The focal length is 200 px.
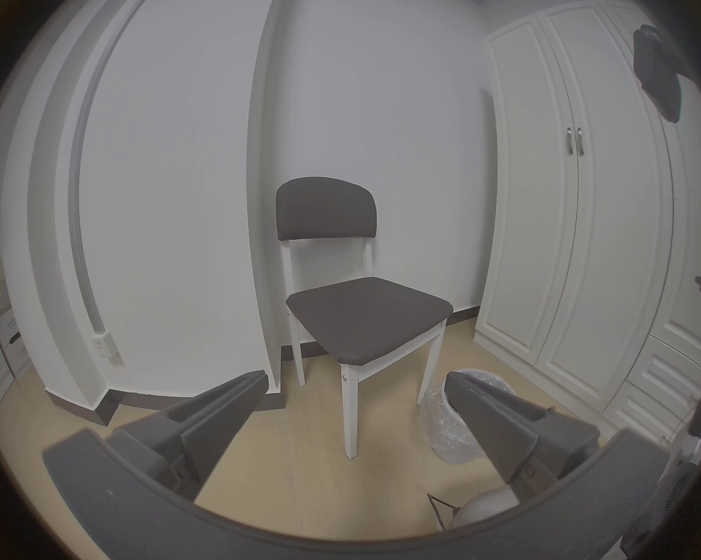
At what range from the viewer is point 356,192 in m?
0.680

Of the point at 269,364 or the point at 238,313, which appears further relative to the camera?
the point at 269,364

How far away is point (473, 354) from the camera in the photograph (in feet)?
3.012

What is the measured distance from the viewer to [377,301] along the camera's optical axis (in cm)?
54.7

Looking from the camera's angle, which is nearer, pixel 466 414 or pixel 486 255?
pixel 466 414

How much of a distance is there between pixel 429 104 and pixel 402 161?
1.274 ft

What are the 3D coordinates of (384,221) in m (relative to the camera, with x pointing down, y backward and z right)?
(-0.268, -0.869, 0.154)

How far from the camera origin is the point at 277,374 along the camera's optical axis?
662mm

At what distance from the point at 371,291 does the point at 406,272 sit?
440 millimetres

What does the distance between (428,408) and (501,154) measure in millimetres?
1108

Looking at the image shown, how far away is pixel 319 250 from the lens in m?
0.811

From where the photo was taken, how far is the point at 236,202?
42.6cm

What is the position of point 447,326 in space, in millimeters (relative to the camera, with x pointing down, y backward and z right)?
(315, -1213, 647)

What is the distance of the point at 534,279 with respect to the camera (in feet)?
2.138

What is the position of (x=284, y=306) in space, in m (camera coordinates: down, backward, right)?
(0.117, -0.831, -0.289)

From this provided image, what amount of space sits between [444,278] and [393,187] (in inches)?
23.92

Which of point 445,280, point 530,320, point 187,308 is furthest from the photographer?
point 445,280

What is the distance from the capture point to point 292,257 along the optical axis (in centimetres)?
78.4

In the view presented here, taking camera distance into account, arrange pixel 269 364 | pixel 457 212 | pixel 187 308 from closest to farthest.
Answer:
pixel 187 308
pixel 269 364
pixel 457 212

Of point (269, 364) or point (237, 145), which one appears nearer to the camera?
point (237, 145)

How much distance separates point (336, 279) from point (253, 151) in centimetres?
58.9

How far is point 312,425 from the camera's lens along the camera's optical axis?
22.90 inches

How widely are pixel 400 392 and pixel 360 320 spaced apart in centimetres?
49.5
